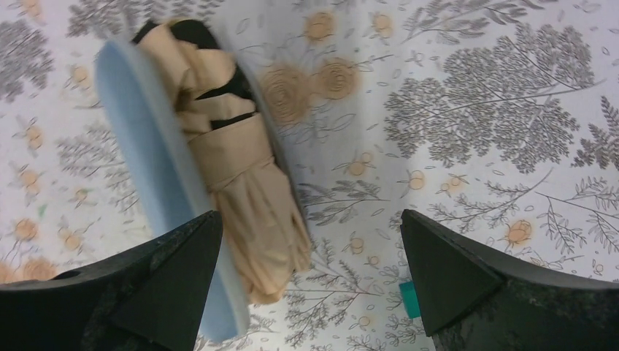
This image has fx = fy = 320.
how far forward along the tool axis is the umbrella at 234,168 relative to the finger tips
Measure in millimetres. 47 mm.
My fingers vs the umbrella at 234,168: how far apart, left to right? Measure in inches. 1.8 in left.
